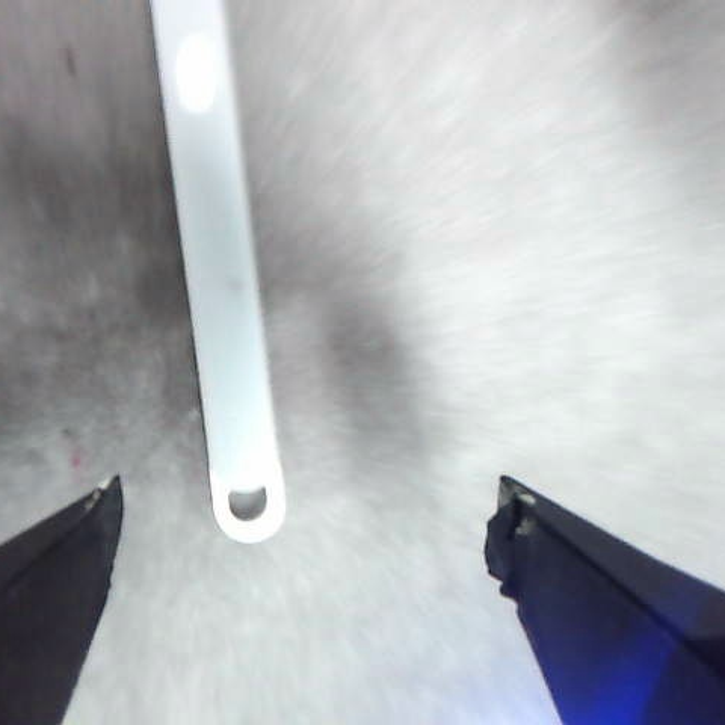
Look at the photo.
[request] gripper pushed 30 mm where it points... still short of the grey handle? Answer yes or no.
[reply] Yes
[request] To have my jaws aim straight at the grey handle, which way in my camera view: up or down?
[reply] Up
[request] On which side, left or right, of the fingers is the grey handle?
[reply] Left
